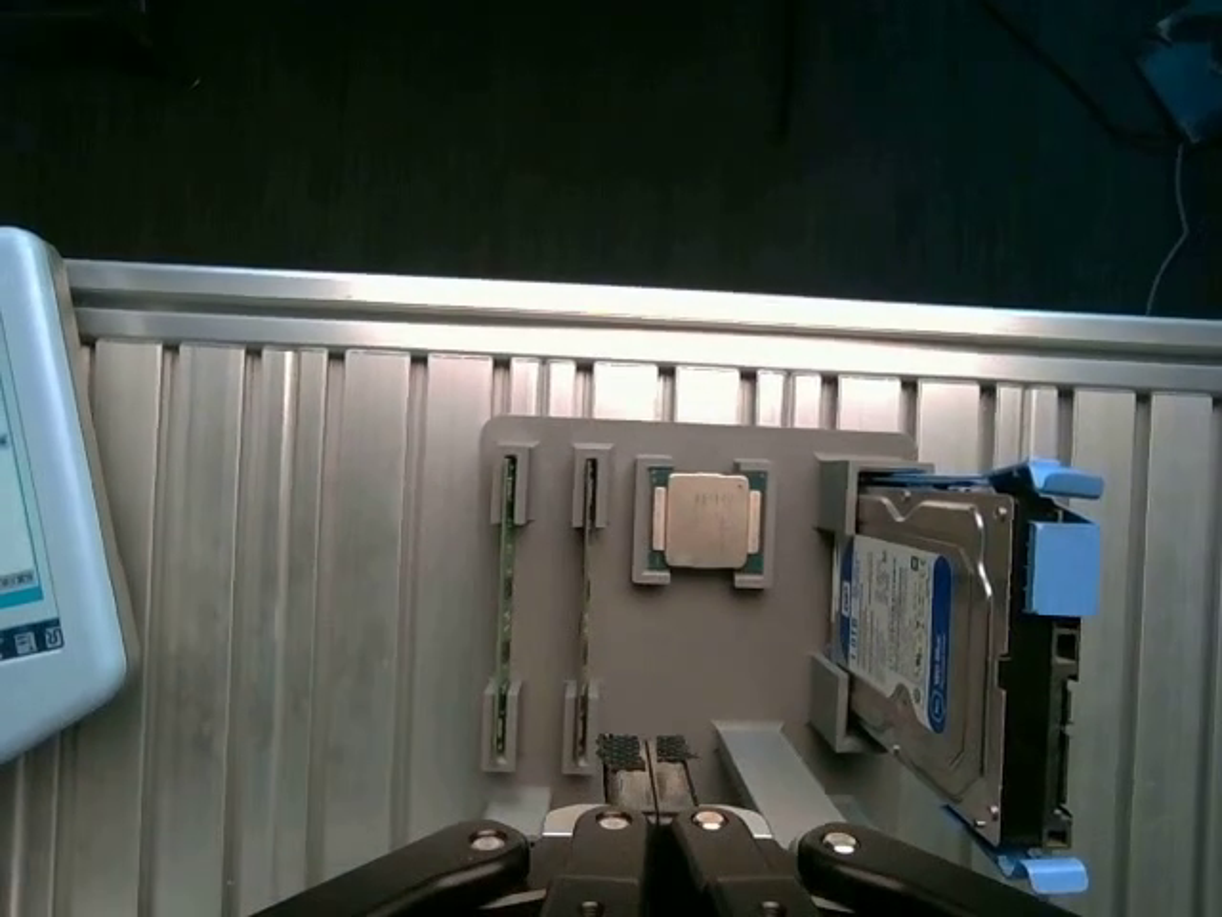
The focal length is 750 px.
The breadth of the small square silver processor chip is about 0.039m.
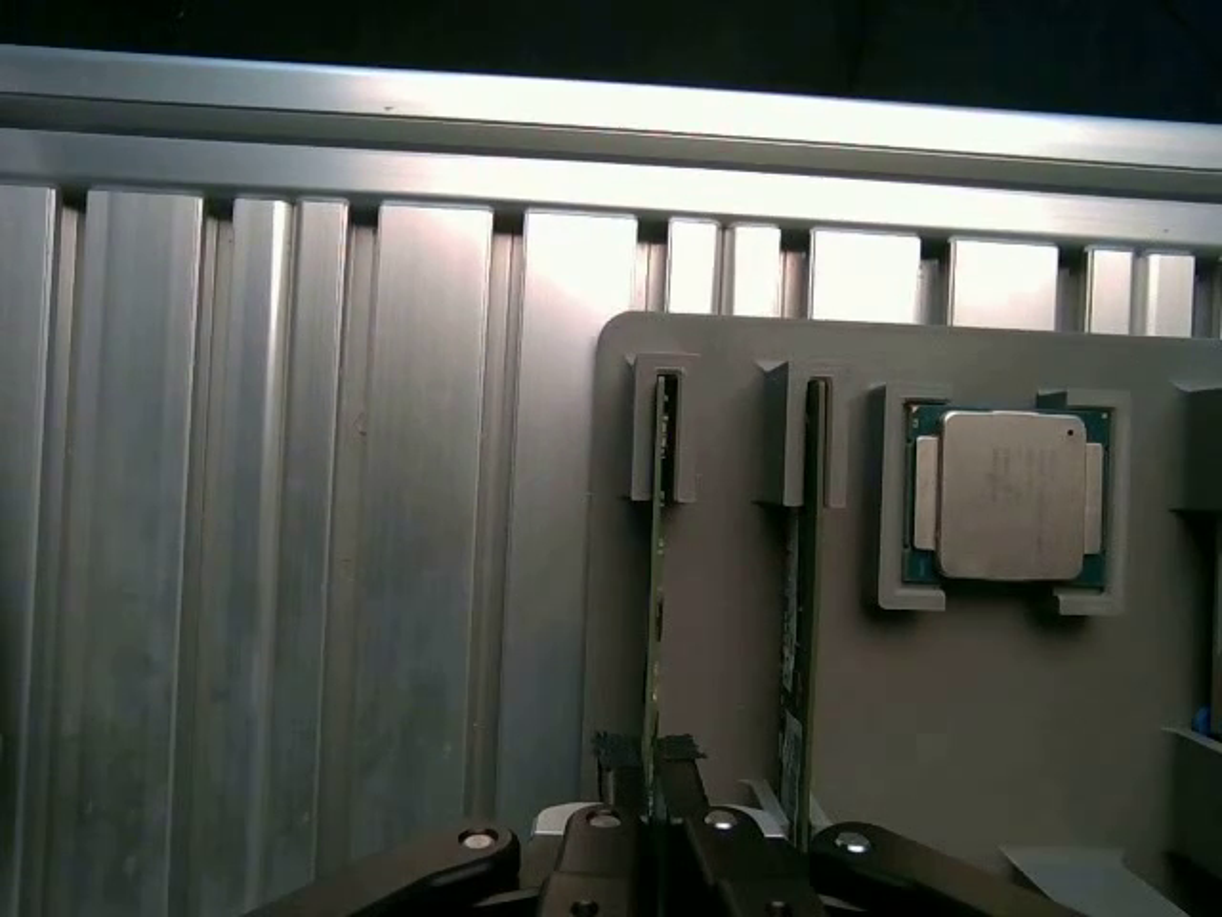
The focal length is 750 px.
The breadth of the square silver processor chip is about 0.039m.
